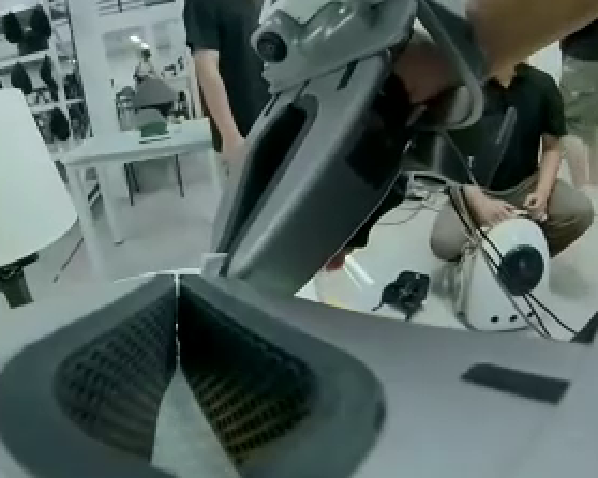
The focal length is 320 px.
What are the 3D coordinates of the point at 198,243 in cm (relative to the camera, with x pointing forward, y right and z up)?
(221.7, -67.2, -5.1)

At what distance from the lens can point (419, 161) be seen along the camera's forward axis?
167mm

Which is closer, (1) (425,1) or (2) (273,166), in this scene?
(1) (425,1)

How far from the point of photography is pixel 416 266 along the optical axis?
6.668 feet

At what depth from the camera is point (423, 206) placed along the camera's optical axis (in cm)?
252.6

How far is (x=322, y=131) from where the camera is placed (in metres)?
0.12

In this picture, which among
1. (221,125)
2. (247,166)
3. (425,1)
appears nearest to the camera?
(425,1)

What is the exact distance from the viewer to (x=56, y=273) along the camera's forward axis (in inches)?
69.68

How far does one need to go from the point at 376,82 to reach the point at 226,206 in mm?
86

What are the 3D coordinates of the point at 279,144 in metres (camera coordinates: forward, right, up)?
(0.162, -0.008, 0.047)

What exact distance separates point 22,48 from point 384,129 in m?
2.86

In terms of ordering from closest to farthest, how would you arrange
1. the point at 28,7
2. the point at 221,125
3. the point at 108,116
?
the point at 221,125
the point at 28,7
the point at 108,116

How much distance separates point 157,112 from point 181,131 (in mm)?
1566

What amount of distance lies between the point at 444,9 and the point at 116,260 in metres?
2.26

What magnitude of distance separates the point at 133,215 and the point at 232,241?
2750 mm

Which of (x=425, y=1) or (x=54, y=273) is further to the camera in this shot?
(x=54, y=273)

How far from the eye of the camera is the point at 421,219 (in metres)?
2.41

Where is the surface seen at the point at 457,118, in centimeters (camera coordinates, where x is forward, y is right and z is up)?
(14.6, 7.5, 4.9)

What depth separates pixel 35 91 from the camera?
173.2 centimetres

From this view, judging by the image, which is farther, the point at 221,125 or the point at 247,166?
the point at 221,125

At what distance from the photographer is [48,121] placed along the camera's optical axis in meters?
1.89

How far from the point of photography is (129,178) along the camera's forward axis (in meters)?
2.80

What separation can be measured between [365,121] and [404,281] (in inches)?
69.16
